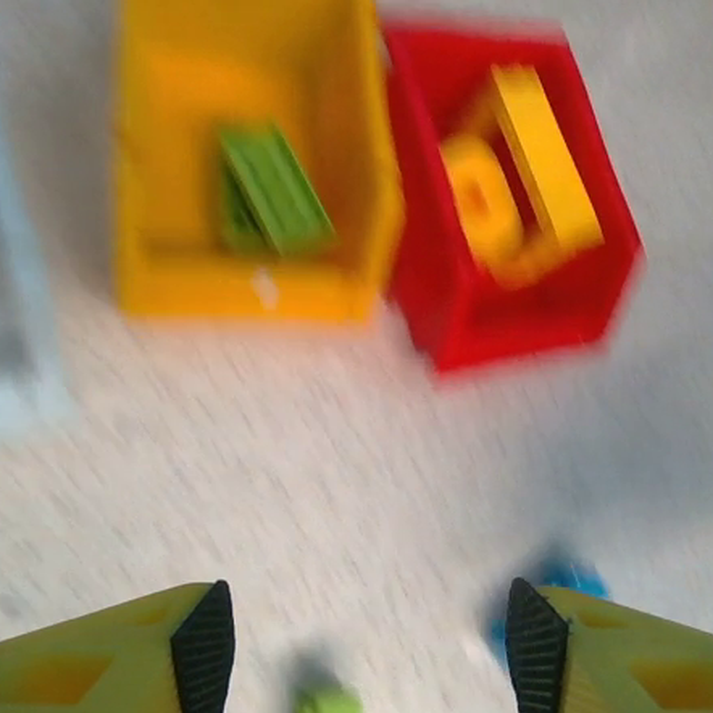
### Please indicate whether the robot's gripper is to the left or right of the white bin at pixel 4,244 in the image.
A) right
B) left
A) right

### Does the hand show up to the right of the yellow bin at pixel 155,194 in the frame?
A) Yes
B) No
A) Yes

### Is a 20 cm forward movement of the gripper going to overshoot the green plate at pixel 271,186 with the fingertips?
A) Yes
B) No
B) No

### Which side of the image would the yellow bin at pixel 155,194 move toward on its way to the red bin at pixel 523,323, the left or the right?
A) right
B) left
A) right

### Which horizontal way, in image terms, does the green plate at pixel 271,186 need to be moved to align with the gripper?
A) right
B) left
A) right

### When the red bin at pixel 523,323 is the comparison point, does the white bin at pixel 4,244 sit farther from the camera or closer to it?
A) farther
B) closer
B) closer

